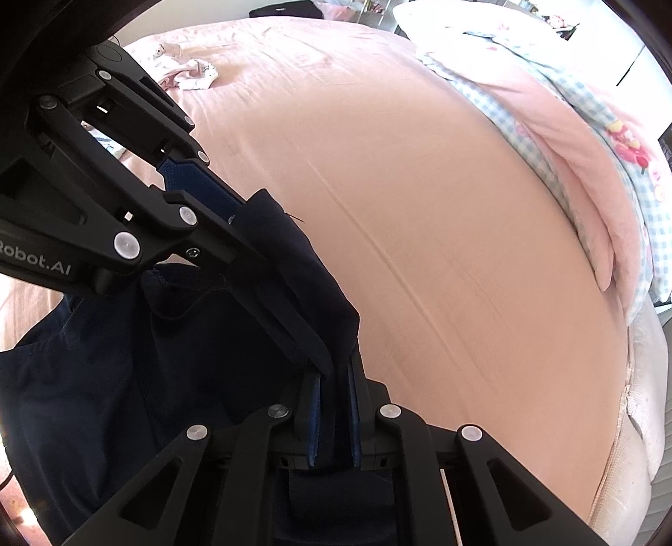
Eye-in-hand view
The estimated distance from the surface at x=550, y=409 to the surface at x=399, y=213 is twenty-six centimetres.
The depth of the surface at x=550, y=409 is eighteen centimetres.
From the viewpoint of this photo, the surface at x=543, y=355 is twenty-one centimetres away.
